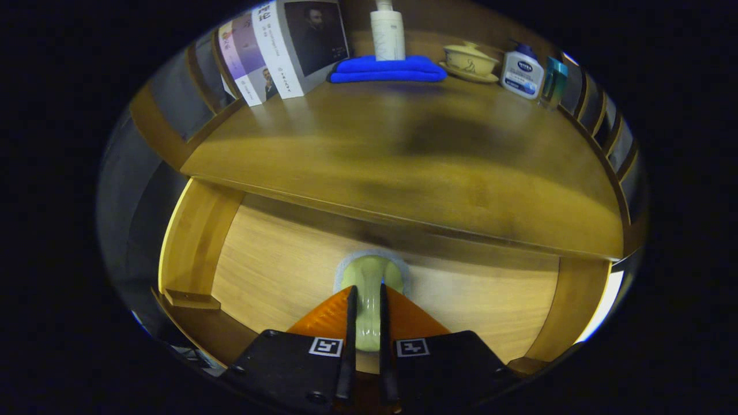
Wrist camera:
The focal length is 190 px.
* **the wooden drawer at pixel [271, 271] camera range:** 20cm
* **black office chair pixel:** not in frame
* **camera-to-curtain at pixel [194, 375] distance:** not in frame
